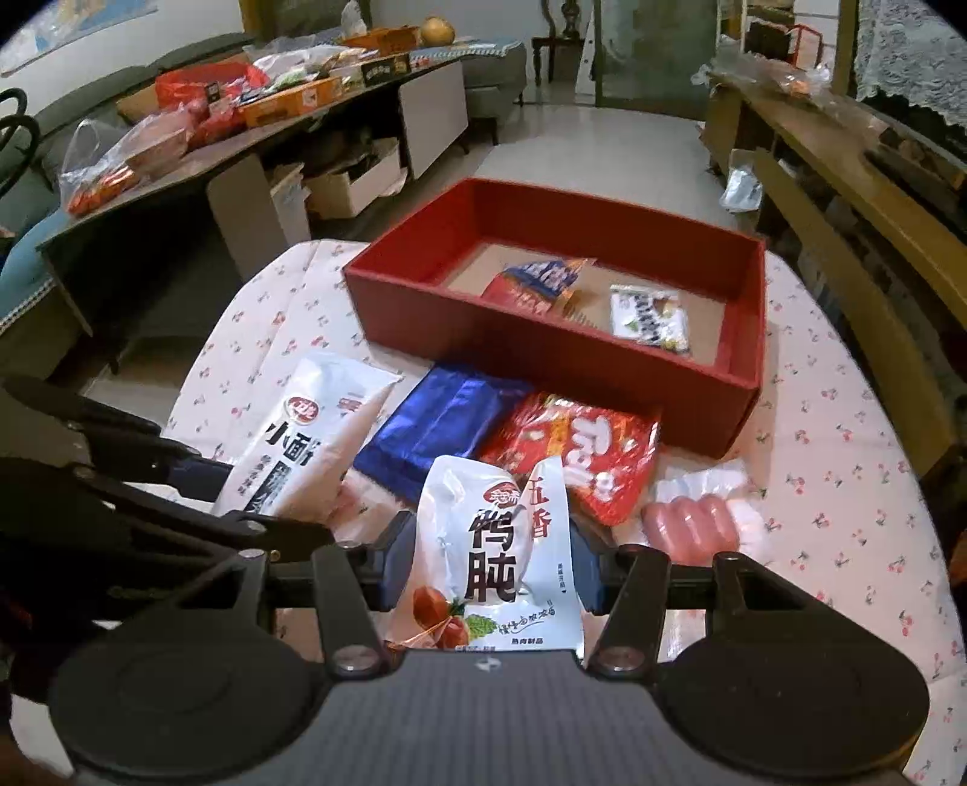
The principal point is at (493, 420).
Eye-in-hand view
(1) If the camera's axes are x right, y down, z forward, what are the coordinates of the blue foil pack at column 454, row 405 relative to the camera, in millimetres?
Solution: (-20, -10, 281)
